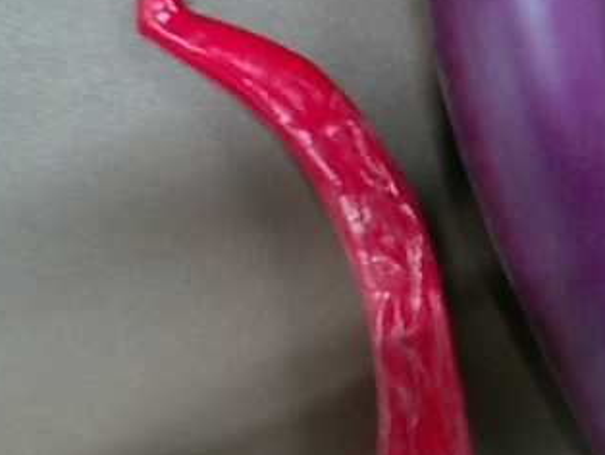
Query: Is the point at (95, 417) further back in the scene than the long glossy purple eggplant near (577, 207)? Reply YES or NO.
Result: YES
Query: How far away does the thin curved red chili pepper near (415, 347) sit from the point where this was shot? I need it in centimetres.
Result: 16.5
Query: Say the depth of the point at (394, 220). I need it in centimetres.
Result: 16.5
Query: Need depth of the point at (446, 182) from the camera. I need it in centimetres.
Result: 18.0
